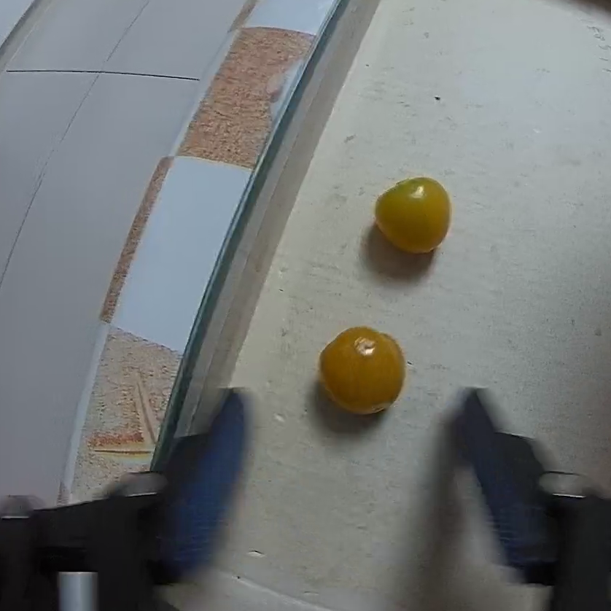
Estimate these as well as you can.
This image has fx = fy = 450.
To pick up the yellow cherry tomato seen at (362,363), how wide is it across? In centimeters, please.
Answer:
2.2 centimeters
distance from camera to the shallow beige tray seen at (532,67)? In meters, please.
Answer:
0.155 meters
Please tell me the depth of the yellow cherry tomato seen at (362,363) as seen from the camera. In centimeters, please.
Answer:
11.3 centimeters
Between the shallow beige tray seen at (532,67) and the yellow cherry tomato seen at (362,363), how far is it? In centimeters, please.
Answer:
13.3 centimeters
